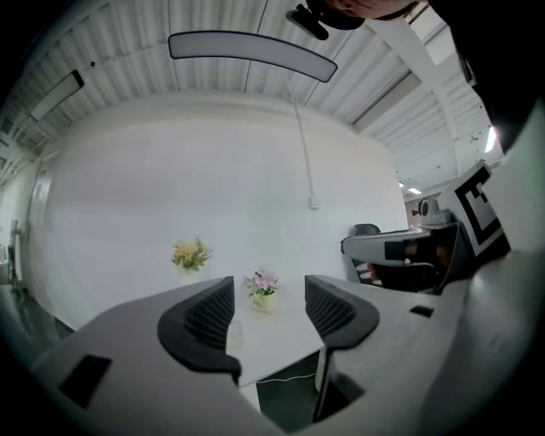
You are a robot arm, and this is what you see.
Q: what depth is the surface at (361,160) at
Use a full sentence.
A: The z-distance from the camera to the surface at (361,160) is 1318 mm.
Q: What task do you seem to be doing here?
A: It looks like the open gripper is being moved toward a small potted flower, perhaps to pick it up, though the photo alone doesn't make this certain.
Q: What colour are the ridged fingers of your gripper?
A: The ridged gripper fingers are black.
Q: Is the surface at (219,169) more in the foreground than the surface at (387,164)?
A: yes
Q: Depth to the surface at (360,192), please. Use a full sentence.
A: The camera is separated from the surface at (360,192) by 1182 mm.
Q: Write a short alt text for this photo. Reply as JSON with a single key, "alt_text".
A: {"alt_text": "Fisheye view past two black gripper fingers toward small potted flowers, with a large plain wall behind."}
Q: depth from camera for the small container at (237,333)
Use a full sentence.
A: The z-distance from the camera to the small container at (237,333) is 417 mm.
